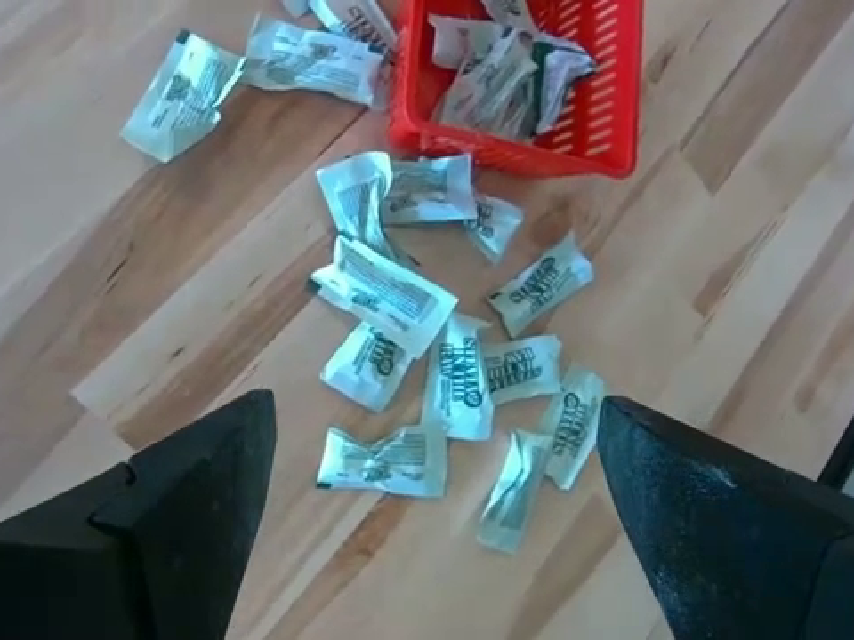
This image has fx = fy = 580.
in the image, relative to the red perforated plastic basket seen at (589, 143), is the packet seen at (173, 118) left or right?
left
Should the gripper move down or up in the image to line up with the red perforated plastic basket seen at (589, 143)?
up
